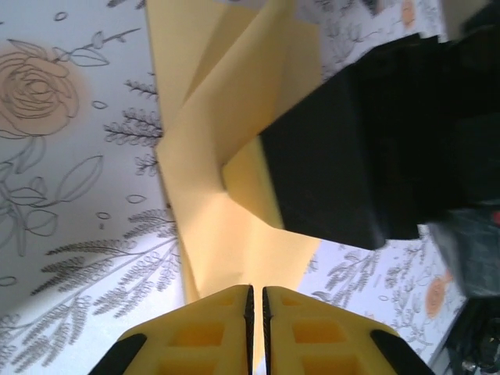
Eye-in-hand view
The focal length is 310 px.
The arm's lateral step to align the jaws with the yellow sheet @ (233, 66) is 1.1 centimeters left.
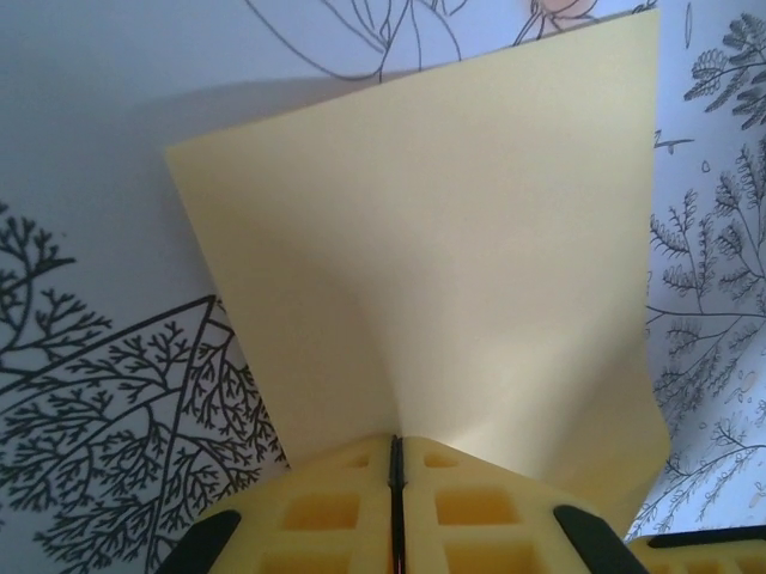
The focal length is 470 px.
The arm's lateral step to align the jaws with the pale yellow sheet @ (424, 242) is 0.5 centimeters right.
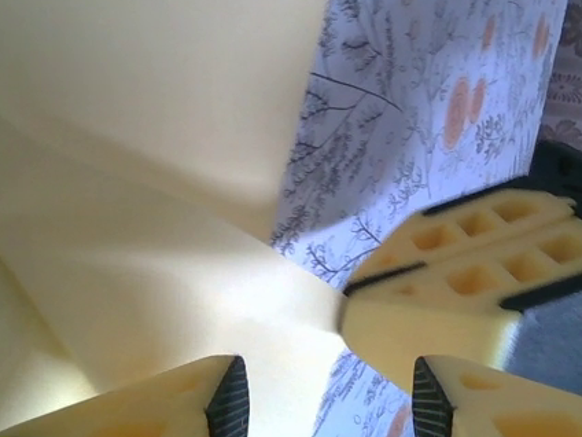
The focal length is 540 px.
The arm's lateral step to align the jaws with the floral cloth @ (433, 62) is 4.6 centimeters right.
